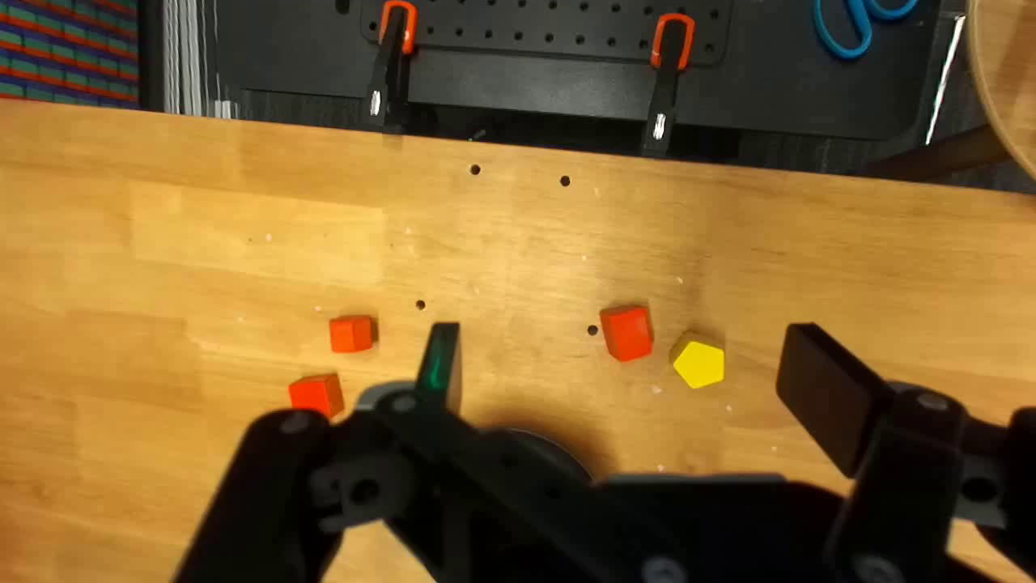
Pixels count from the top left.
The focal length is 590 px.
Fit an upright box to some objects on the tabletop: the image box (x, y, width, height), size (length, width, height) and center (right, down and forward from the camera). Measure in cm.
- red block: [600, 306, 53, 56]; [4.2, 3.9, 3.6]; [9.2, 3.3, 50.1] cm

